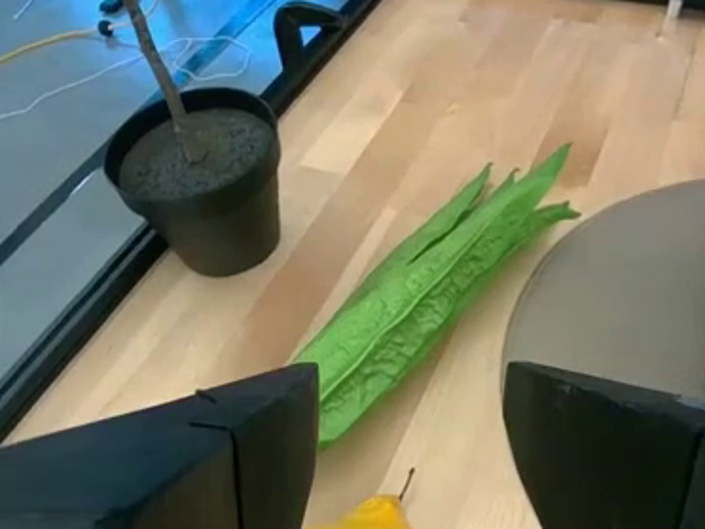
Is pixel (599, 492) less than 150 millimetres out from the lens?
yes
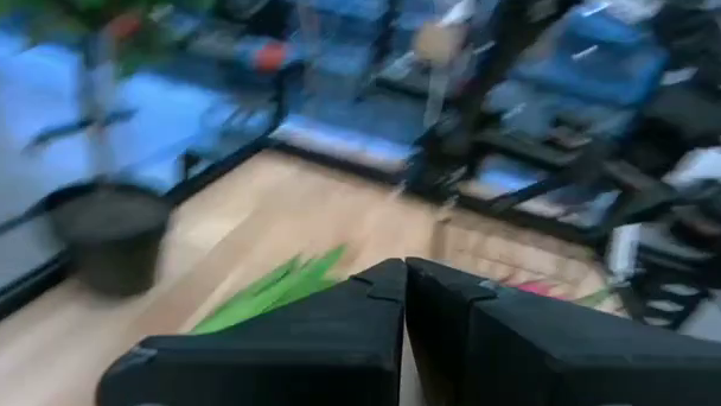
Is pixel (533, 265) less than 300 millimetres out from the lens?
no
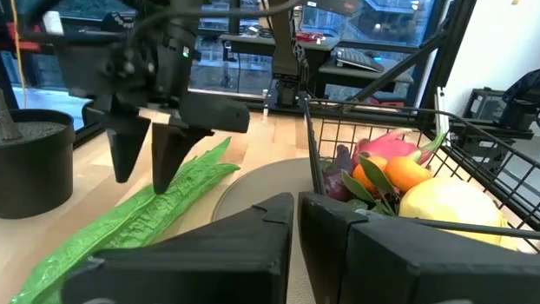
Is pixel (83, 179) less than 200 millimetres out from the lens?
no
